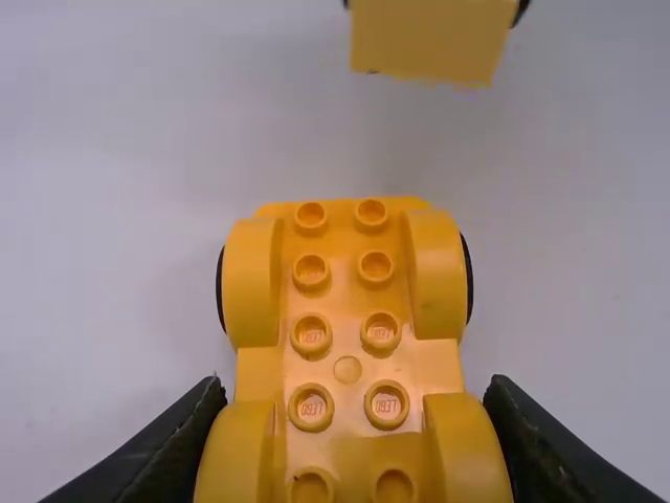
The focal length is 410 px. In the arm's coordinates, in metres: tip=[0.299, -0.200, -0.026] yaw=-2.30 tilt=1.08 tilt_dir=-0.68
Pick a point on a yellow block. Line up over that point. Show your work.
Yellow block: at (417, 39)
Going straight down, the gripper lands at: (346, 403)
Offset right in the image ≈ 0.020 m
Offset up in the image ≈ 0.060 m
Image right, in the arm's axes = (cos(yaw), sin(yaw)) = (cos(-2.30), sin(-2.30)) = (-0.666, -0.746)
Image up, in the arm's axes = (-sin(yaw), cos(yaw)) = (0.746, -0.666)
Move = offset right × image right + offset up × image up = 0.020 × (-0.666, -0.746) + 0.060 × (0.746, -0.666) = (0.031, -0.055) m
Goal = tip + move = (0.299, -0.200) + (0.031, -0.055) = (0.330, -0.255) m
Distance to move = √(0.031² + (-0.055)²) = 0.063 m
Lined up before moving (within 0.02 m)? 0.063 ≥ 0.02, so no
